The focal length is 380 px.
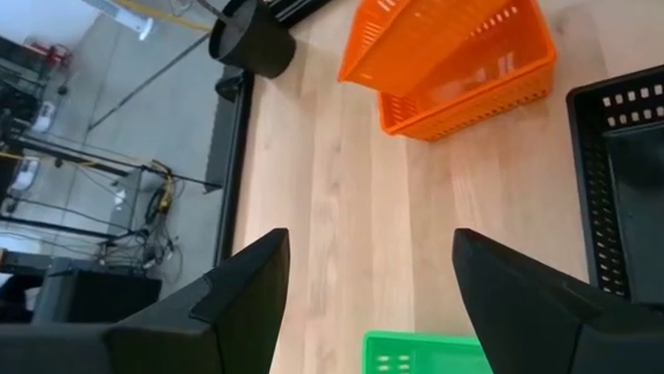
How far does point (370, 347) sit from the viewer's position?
11.84 inches

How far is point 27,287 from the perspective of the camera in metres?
2.555

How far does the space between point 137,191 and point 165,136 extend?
1.548 feet

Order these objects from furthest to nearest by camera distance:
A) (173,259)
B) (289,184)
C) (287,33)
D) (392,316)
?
(173,259) > (287,33) > (289,184) > (392,316)

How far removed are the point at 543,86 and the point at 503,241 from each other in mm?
133

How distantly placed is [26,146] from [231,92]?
2615 mm

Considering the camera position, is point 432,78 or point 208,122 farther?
point 208,122

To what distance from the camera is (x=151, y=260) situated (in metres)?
2.439

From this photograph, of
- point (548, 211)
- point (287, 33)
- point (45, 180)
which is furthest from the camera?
point (45, 180)

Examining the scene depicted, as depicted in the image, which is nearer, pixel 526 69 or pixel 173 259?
pixel 526 69

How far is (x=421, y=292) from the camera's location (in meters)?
0.351

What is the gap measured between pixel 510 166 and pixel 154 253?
253.7 cm

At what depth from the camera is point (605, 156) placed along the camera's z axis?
27.6cm

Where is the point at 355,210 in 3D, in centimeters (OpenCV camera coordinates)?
(2.8, 2.7, 43.1)

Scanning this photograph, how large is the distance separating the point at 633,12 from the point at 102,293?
7.884 ft

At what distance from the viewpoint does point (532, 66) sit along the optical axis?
0.277 m

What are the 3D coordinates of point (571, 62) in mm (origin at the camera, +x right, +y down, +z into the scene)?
(208, -108, 318)

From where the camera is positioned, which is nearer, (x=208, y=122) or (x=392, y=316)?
(x=392, y=316)

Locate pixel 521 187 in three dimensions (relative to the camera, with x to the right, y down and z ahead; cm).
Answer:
(16.2, 0.0, 31.7)

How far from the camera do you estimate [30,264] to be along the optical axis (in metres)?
2.495

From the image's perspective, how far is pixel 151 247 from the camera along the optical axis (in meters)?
2.484

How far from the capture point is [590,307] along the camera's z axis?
6.1 centimetres

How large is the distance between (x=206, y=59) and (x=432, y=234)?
295.3 centimetres
